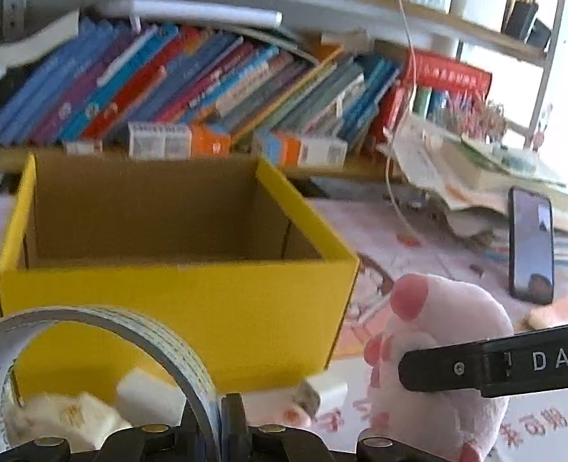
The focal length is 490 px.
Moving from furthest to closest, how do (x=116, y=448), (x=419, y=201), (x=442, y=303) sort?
(x=419, y=201) > (x=442, y=303) > (x=116, y=448)

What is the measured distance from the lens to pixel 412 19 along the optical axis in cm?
70.3

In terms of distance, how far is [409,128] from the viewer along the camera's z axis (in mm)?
851

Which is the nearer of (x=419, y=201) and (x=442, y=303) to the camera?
(x=442, y=303)

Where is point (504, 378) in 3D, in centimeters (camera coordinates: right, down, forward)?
(7.5, 4.6, 14.6)

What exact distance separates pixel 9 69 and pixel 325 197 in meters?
0.555

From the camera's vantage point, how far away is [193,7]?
1.810ft

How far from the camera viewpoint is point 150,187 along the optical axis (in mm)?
475

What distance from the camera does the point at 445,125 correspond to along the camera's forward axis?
864 millimetres

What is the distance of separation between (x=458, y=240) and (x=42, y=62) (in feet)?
2.215

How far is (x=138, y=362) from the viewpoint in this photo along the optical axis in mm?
311

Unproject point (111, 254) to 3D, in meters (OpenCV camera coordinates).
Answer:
(-0.182, 0.023, 0.493)

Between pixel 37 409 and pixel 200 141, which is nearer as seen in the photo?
pixel 37 409

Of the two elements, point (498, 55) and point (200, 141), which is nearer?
point (200, 141)

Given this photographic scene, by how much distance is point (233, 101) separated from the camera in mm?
742

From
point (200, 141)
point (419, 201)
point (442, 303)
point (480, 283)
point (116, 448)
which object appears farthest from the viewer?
point (419, 201)

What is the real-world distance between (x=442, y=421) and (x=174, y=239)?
37.1 centimetres

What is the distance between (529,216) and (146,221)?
0.518m

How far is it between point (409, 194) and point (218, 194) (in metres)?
0.424

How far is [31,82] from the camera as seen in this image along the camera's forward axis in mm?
617

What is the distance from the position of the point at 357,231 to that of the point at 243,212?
8.65 inches

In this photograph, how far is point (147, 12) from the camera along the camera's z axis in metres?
0.529

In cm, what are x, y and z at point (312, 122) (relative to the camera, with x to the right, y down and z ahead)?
(5.0, -18.0, 80.2)
